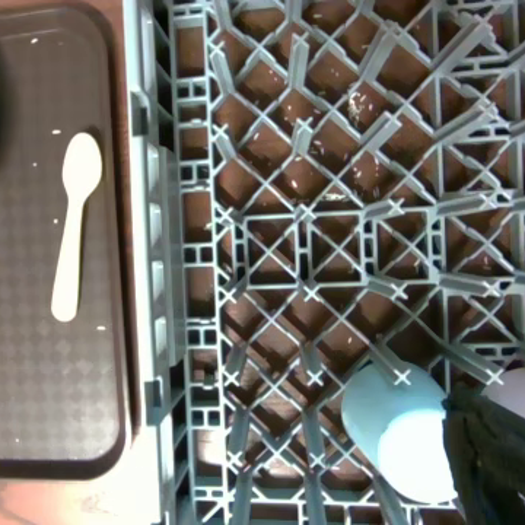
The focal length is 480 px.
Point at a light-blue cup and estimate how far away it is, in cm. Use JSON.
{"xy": [391, 414], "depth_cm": 28.6}
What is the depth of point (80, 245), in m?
0.41
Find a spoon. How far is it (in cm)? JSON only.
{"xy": [83, 155], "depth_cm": 40.1}
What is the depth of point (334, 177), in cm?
36.3
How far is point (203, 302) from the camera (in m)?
0.39
